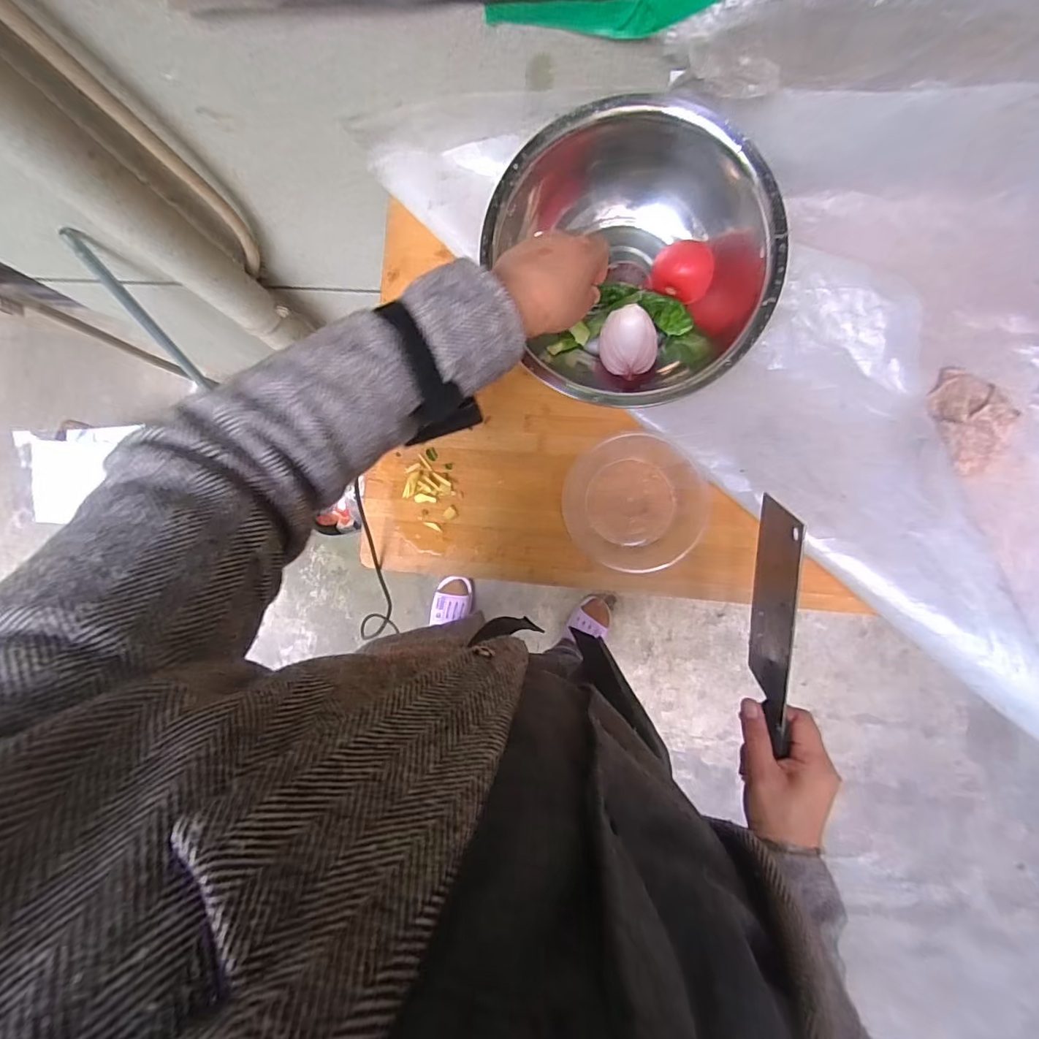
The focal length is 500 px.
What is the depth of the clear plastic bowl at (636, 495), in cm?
54.3
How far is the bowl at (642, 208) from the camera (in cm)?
51.1
